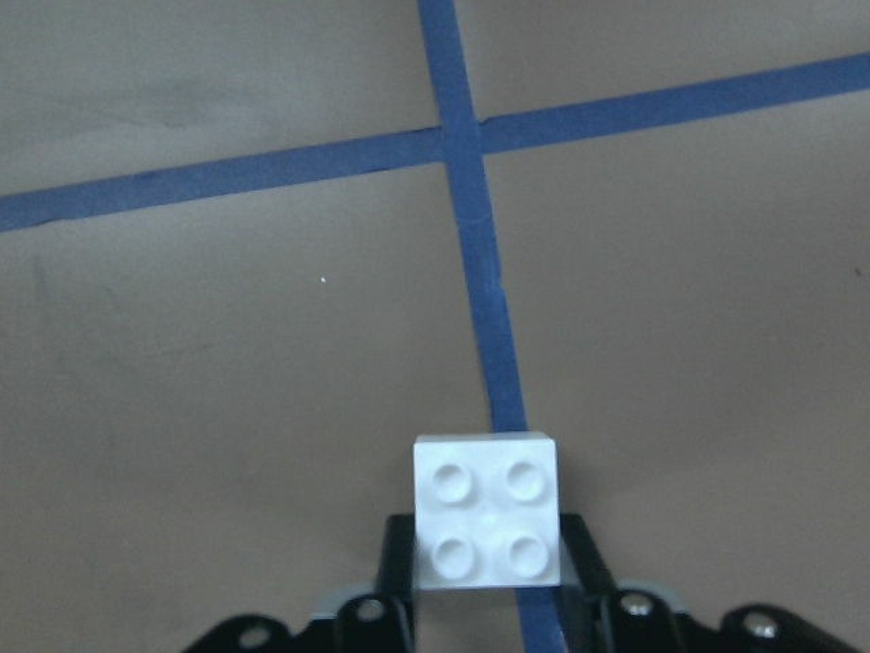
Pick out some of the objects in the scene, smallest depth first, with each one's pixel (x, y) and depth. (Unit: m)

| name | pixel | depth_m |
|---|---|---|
| blue tape | [540, 627] | 0.157 |
| blue tape | [766, 89] | 0.168 |
| blue tape | [363, 155] | 0.171 |

